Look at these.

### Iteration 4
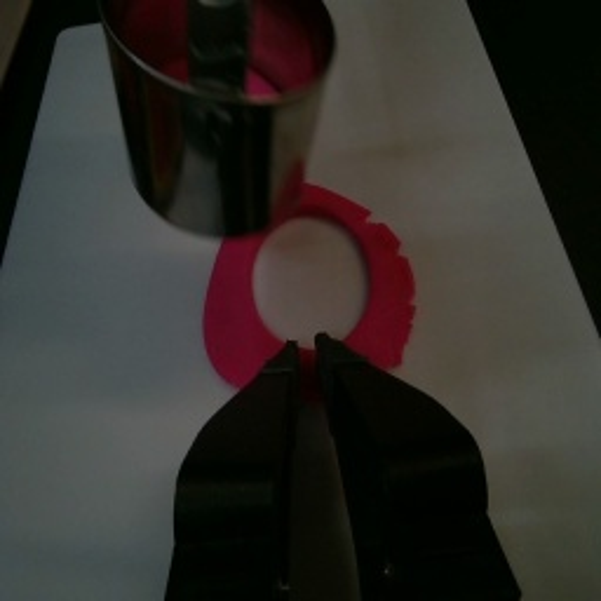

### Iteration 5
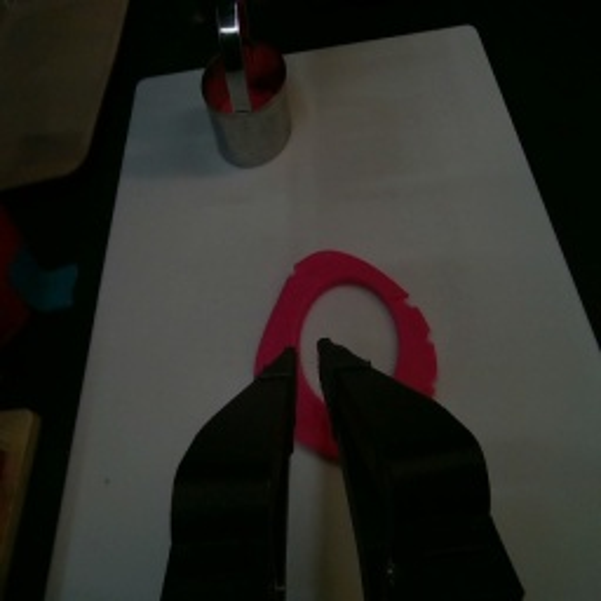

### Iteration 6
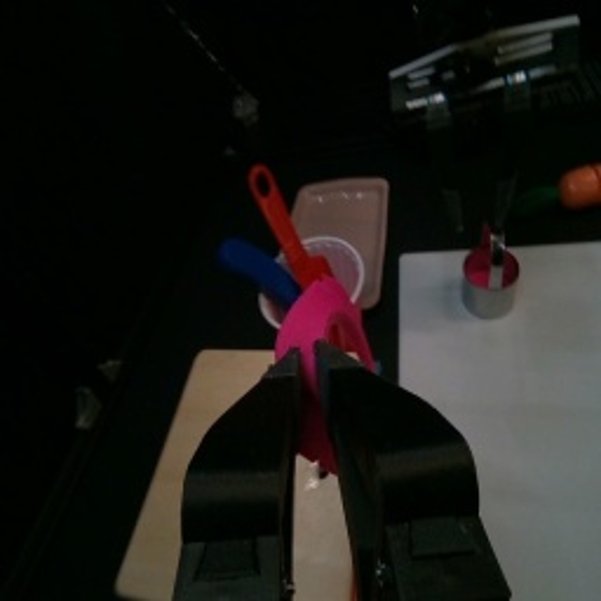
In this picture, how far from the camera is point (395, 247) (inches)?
21.0
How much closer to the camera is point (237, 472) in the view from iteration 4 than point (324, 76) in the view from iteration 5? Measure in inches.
8.7
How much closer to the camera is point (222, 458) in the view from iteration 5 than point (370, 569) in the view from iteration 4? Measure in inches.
0.9
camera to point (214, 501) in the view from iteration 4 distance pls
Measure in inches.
2.8
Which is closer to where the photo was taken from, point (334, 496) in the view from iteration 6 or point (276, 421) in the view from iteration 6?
point (276, 421) in the view from iteration 6
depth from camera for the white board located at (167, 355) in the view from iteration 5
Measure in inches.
8.5
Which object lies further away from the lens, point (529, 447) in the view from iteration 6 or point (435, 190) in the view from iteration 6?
point (435, 190) in the view from iteration 6
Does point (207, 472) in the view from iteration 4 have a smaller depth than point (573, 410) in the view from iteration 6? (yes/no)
yes
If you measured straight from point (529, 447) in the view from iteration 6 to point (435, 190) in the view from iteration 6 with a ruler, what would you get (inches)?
13.4
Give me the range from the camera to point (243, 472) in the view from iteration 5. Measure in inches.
2.8
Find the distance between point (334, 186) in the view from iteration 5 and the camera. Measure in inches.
9.8
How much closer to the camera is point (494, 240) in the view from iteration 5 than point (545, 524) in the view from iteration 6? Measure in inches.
3.4
